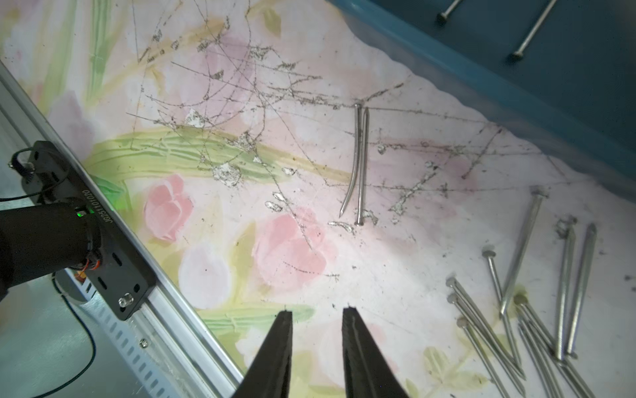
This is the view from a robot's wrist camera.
the move, not forward, that aims the claw at the nail seen at (462, 322), in cm?
9.7 cm to the right, 4.9 cm down.
In gripper-forward terms, how far away is the nail seen at (462, 322) from the tips, in cm?
Around 3.5 cm.
